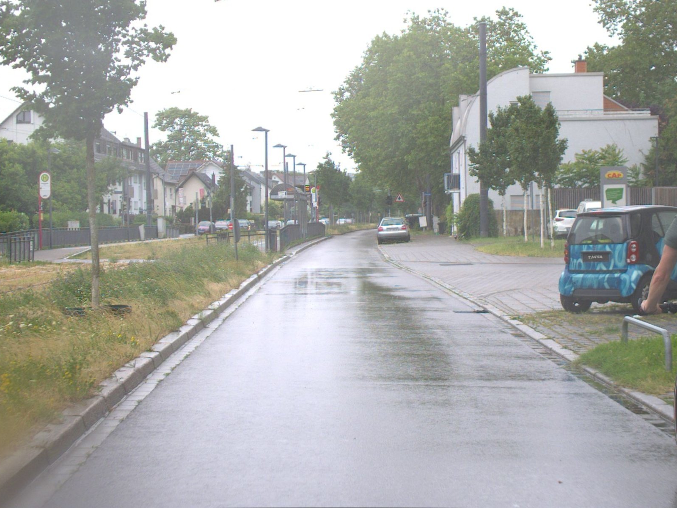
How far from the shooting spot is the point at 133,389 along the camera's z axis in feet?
38.6

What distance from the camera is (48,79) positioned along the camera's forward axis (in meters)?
17.2

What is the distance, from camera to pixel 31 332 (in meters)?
15.8

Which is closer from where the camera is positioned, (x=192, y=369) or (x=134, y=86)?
(x=192, y=369)

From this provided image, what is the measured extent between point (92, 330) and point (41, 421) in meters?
5.20

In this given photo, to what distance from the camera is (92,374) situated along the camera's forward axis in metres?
11.5

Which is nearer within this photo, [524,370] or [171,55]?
[524,370]

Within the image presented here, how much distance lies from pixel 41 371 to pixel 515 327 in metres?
9.01

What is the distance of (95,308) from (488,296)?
10156mm

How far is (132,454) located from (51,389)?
7.21 feet

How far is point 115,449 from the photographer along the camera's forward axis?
30.5 feet

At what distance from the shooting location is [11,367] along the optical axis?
11.9m

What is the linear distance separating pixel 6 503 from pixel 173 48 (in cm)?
1058

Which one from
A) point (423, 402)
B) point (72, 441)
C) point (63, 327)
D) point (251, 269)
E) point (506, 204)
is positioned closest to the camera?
point (72, 441)

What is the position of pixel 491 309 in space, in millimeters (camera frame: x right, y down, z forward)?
(2397, 865, 22698)

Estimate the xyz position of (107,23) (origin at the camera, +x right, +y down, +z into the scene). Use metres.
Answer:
(-2.76, -2.73, 17.29)

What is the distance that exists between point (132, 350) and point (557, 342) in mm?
5728

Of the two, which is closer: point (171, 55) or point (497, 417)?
point (497, 417)

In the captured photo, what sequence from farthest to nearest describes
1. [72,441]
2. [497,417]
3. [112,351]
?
[112,351] > [497,417] > [72,441]

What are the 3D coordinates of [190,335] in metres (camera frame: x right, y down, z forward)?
(-1.69, 0.93, 16.55)

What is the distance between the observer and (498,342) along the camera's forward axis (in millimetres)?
17756

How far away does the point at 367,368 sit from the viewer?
566 inches

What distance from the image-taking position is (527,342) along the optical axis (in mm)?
17620
